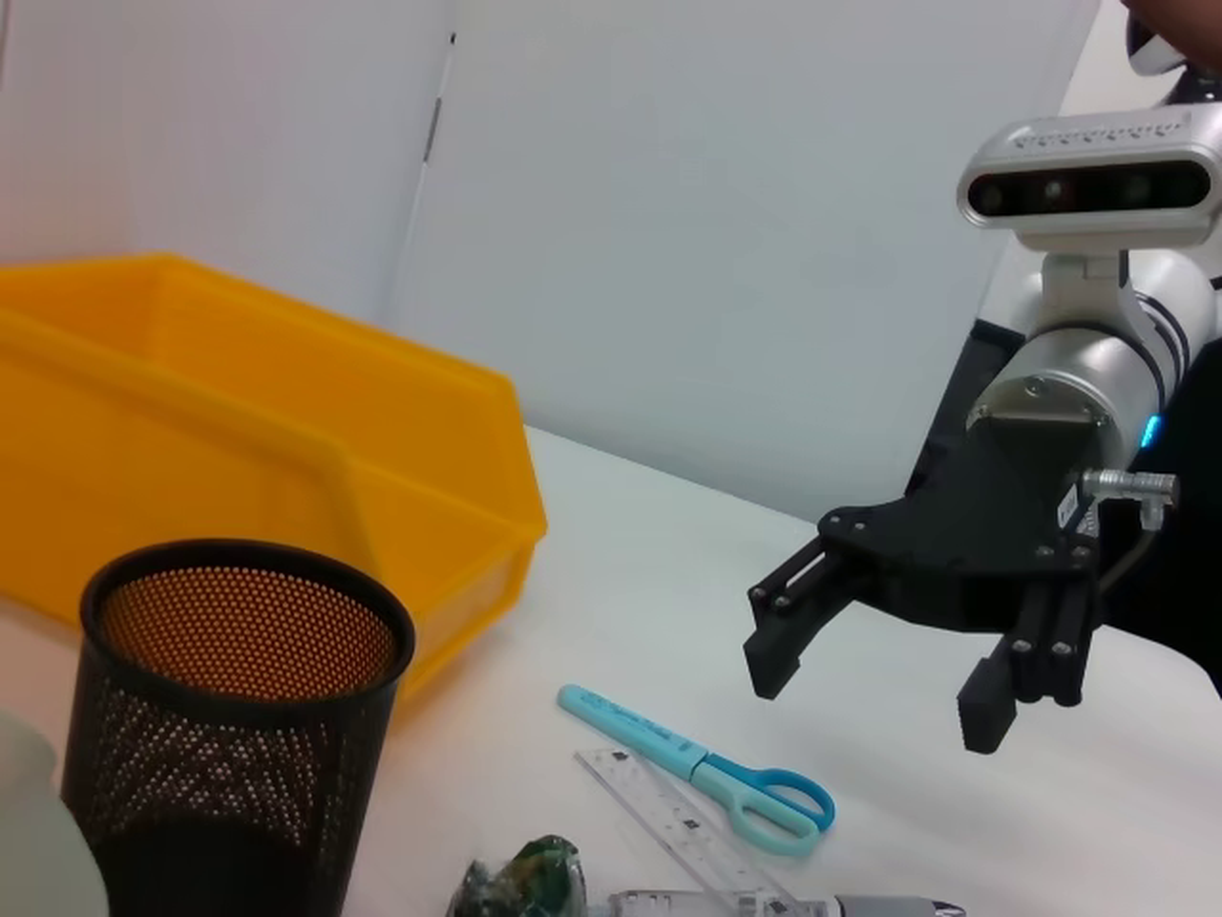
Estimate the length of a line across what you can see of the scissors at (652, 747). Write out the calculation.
Physical size ~ 11.9 cm
Opposite edges: (557, 700), (822, 832)
Size in pixels = sqrt((822 - 557)**2 + (832 - 700)**2) = 296 px
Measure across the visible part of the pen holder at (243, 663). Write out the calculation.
Physical size ~ 7.4 cm
Opposite edges: (73, 717), (379, 750)
Size in pixels = sqrt((379 - 73)**2 + (750 - 717)**2) = 308 px
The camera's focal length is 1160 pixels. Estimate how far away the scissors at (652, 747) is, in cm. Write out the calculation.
Depth = focal length * physical size / size in pixels = 1160 * 11.9 / 296 = 46.6 cm
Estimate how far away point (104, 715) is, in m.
0.277
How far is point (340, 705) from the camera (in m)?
0.277
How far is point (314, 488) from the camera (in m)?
0.389
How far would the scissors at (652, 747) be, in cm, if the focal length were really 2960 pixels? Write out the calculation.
Depth = focal length * physical size / size in pixels = 2960 * 11.9 / 296 = 119.0 cm
